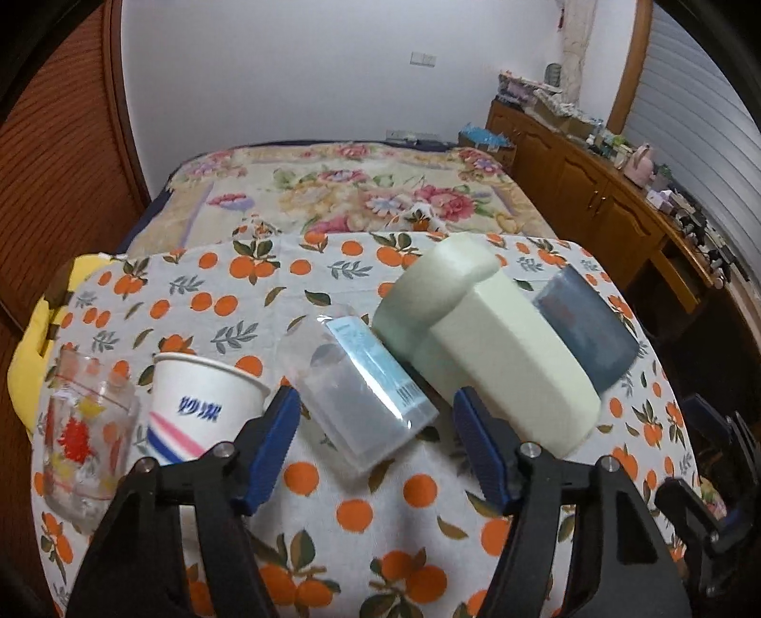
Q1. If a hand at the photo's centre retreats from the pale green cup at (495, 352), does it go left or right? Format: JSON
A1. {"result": "left"}

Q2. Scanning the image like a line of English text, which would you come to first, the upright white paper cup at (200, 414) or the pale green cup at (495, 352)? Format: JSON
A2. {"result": "the upright white paper cup"}

